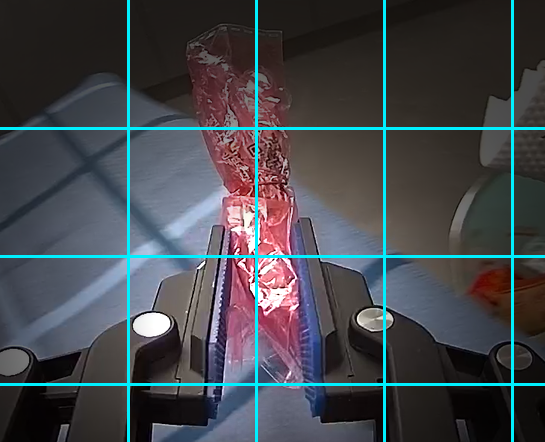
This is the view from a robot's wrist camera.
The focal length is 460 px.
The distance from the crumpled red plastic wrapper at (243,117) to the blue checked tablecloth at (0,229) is 9.9in.
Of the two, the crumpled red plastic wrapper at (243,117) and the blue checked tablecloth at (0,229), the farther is the blue checked tablecloth.
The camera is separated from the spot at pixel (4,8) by 33.9in.
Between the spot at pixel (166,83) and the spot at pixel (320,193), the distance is 21.2in.
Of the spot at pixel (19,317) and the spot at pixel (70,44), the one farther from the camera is the spot at pixel (70,44).
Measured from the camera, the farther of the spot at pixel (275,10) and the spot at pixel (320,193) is the spot at pixel (275,10).
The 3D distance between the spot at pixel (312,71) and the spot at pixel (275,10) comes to 7.6in.
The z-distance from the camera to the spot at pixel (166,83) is 45.8in.
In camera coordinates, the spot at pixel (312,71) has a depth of 46.7in.
